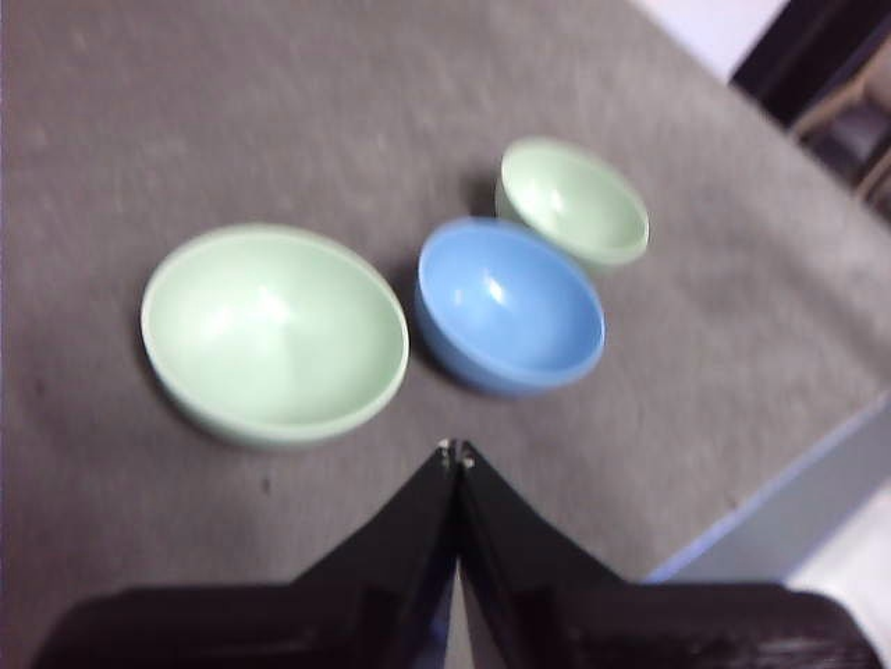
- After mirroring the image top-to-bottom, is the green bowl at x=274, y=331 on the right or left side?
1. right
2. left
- 2
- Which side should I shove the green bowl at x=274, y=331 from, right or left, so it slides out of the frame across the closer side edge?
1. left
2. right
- 2
